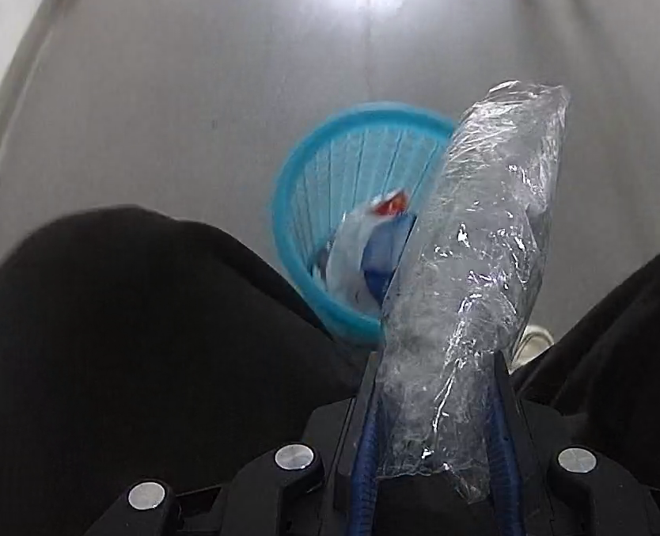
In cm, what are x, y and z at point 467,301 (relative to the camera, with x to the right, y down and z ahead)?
(3.4, 0.9, 11.9)

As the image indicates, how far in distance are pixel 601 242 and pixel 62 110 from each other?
3.412 feet

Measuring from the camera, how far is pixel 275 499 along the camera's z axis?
0.073m

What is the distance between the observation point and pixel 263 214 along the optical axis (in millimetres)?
754

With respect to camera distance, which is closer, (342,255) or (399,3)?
(342,255)

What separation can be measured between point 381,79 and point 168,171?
16.64 inches

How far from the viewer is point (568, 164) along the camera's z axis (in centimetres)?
83.6

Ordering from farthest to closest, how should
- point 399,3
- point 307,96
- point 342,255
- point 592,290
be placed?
point 399,3
point 307,96
point 592,290
point 342,255

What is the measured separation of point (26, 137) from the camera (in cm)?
76.9

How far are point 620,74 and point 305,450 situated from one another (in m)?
1.212

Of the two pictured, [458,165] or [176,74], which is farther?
[176,74]

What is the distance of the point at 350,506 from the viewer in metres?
0.076

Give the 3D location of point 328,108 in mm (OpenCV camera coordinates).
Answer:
(-9, -279, 831)

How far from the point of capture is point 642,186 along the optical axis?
0.837 metres

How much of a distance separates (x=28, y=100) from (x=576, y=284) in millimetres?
1091

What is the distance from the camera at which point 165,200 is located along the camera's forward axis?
2.461 feet

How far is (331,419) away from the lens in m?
0.099

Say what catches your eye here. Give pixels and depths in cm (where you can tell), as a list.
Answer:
- floor (270, 45): 87.4 cm
- blue basket (341, 148): 56.6 cm
- crushed clear plastic bottle (483, 235)
